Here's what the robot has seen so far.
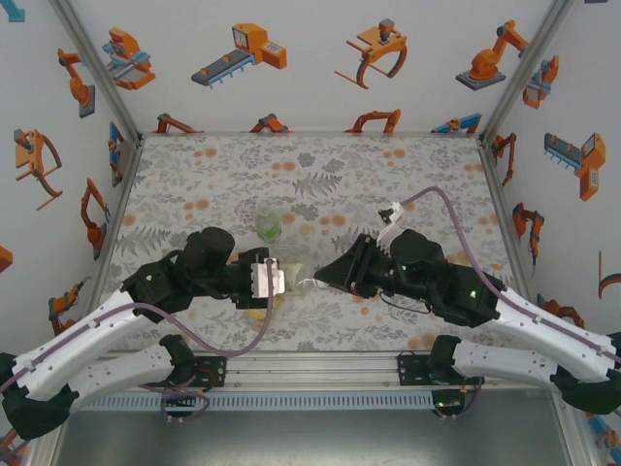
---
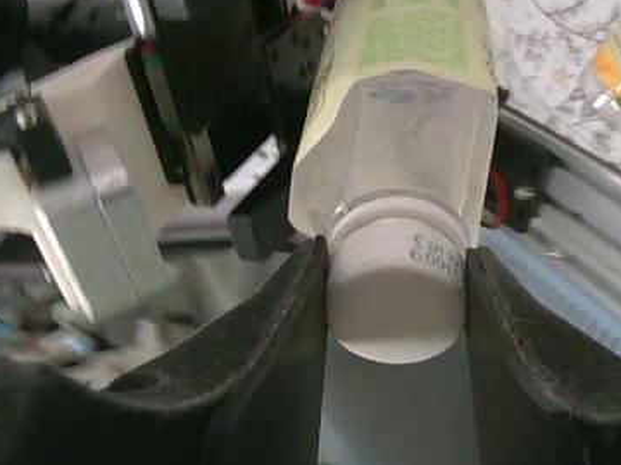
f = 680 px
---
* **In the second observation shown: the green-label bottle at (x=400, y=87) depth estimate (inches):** 6.5
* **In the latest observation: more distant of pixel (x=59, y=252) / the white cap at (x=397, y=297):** pixel (x=59, y=252)
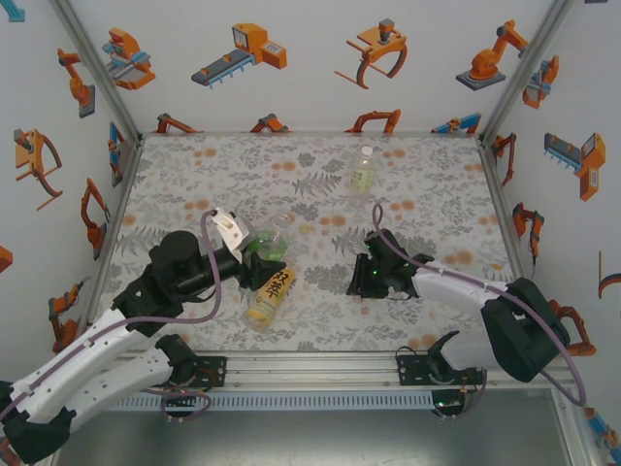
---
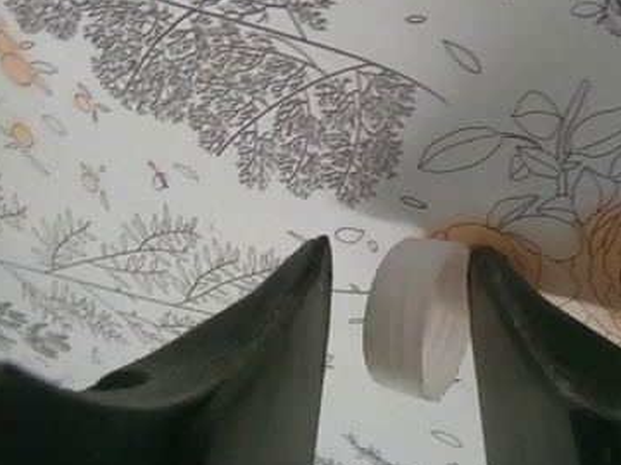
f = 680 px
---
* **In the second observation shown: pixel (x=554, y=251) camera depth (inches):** 19.5
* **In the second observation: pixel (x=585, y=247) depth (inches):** 18.3
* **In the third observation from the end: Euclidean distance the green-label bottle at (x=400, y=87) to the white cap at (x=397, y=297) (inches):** 2.2
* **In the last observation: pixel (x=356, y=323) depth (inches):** 7.2
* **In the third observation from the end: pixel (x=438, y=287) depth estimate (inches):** 5.4
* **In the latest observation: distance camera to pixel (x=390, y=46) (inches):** 5.1
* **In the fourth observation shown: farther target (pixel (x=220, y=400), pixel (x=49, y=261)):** pixel (x=49, y=261)
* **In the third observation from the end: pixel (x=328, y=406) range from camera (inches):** 34.0
